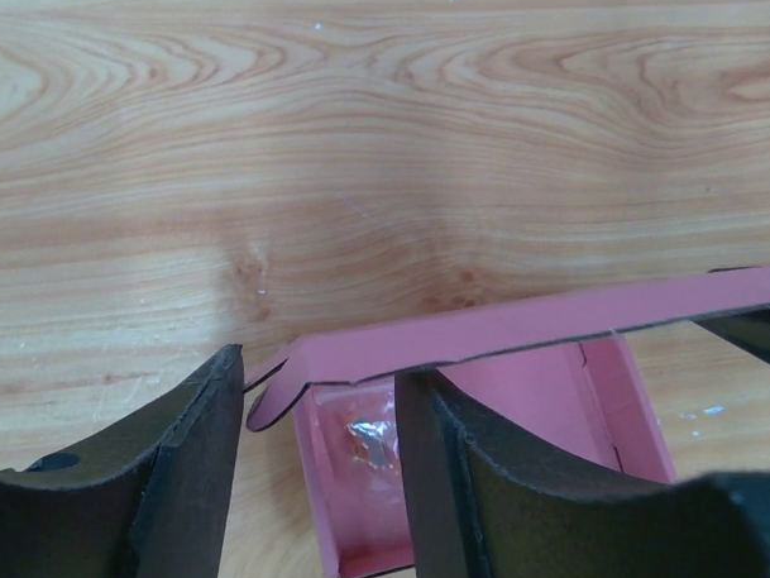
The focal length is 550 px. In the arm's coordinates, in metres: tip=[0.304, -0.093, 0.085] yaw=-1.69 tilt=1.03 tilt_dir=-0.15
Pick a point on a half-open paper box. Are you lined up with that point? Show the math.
Half-open paper box: pixel (572, 402)
Spot straight below the gripper: (306, 363)
Error right in the image ≈ 0.112 m
Error up in the image ≈ -0.015 m
Image right, in the arm's axes = (cos(yaw), sin(yaw)) = (cos(-1.69), sin(-1.69)) = (-0.119, -0.993)
Image up, in the arm's axes = (-sin(yaw), cos(yaw)) = (0.993, -0.119)
Move = error right · image right + error up · image up = 0.112 · (-0.119, -0.993) + (-0.015) · (0.993, -0.119) = (-0.028, -0.109) m
Goal = tip + move = (0.304, -0.093) + (-0.028, -0.109) = (0.276, -0.202) m
Length of the move = √((-0.028)² + (-0.109)²) = 0.113 m
Lined up (within 0.02 m)? 0.113 ≥ 0.02, so no
